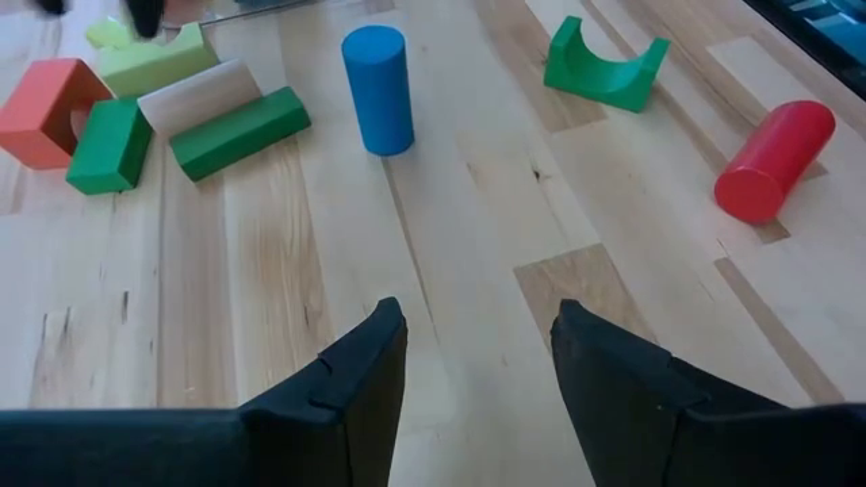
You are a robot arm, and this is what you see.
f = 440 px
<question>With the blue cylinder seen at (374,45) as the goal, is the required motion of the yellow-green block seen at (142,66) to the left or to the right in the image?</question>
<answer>right</answer>
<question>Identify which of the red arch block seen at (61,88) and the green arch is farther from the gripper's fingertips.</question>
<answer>the red arch block</answer>
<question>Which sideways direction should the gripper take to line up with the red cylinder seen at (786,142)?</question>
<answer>right</answer>
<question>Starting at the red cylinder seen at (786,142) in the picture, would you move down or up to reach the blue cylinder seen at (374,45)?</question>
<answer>up</answer>
